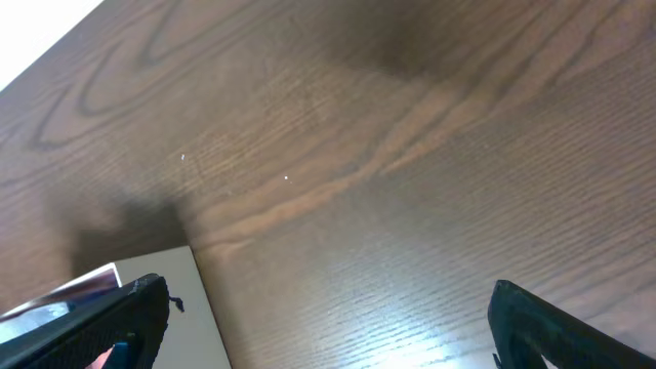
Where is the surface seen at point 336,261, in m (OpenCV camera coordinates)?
(0.011, 0.072, 0.306)

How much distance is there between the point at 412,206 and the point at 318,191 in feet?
0.285

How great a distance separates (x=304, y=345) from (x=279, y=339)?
0.088 feet

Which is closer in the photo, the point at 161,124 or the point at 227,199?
the point at 227,199

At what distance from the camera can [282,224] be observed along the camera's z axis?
32.4 cm

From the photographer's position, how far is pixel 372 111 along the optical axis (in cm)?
30.0

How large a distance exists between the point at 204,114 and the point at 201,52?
0.068 metres

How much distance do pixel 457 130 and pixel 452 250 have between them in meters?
0.100

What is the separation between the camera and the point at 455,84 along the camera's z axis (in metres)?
0.278

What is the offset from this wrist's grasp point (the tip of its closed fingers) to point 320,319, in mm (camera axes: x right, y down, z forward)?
(-4, 92, 214)

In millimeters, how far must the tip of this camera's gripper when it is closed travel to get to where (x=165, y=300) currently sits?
47

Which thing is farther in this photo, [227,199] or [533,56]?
[227,199]

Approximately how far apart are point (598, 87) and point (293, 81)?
250 mm

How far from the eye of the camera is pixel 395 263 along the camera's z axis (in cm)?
29.0

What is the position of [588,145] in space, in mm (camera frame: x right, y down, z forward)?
(199, -29, 248)

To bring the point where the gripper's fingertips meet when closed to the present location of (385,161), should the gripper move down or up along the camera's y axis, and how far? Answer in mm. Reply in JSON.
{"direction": "up", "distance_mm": 54}

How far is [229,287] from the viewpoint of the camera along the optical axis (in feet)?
1.114

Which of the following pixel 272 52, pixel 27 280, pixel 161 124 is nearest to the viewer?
pixel 272 52

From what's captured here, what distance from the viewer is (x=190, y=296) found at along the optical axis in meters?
0.325

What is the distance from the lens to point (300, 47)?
32.3 cm

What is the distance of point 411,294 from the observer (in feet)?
0.933

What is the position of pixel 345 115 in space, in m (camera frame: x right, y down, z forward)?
(0.019, -0.062, 0.307)

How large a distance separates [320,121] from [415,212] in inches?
4.76

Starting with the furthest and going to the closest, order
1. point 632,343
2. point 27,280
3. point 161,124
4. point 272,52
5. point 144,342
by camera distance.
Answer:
point 27,280 > point 161,124 > point 272,52 > point 632,343 > point 144,342

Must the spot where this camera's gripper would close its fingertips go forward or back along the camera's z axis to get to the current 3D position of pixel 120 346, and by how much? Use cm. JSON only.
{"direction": "back", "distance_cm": 1.7}

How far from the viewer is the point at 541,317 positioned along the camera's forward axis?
0.236 ft
